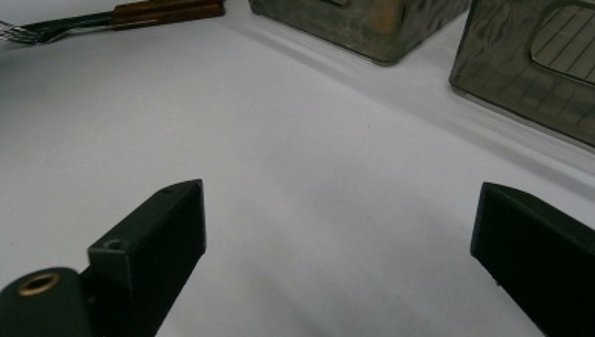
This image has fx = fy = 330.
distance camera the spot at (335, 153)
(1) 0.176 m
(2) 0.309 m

1

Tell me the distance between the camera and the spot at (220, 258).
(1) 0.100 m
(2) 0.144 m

2

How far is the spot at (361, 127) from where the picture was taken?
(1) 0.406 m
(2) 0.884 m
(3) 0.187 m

3

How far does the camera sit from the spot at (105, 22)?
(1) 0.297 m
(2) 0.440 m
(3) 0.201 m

1

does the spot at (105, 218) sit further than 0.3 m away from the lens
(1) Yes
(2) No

2

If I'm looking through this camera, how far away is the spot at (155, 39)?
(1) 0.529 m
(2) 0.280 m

2

